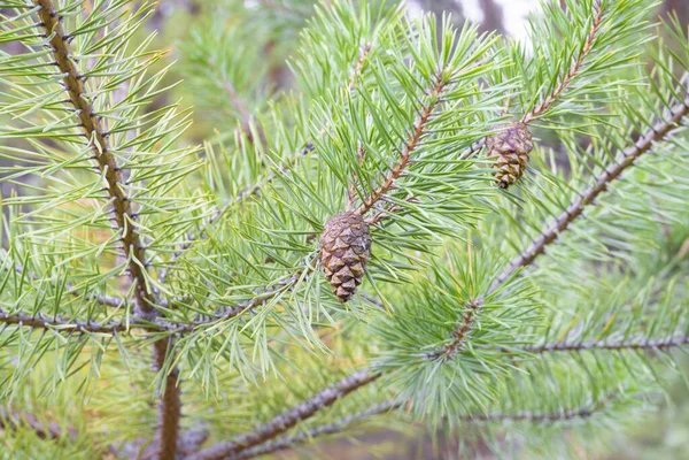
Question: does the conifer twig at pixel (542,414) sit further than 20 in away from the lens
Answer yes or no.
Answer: yes

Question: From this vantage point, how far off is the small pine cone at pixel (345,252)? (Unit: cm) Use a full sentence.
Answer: The distance between the lens and the small pine cone at pixel (345,252) is 40.0 cm.

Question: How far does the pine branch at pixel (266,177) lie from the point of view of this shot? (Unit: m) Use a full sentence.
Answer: In camera coordinates, the pine branch at pixel (266,177) has a depth of 0.501 m.

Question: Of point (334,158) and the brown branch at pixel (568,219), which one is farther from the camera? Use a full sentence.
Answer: In terms of distance to the camera, between the brown branch at pixel (568,219) and point (334,158) the larger belongs to the brown branch at pixel (568,219).

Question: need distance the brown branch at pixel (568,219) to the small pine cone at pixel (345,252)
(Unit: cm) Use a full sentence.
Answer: From the brown branch at pixel (568,219) to the small pine cone at pixel (345,252) it is 17.7 cm.

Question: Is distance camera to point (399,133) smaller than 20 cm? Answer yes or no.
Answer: no

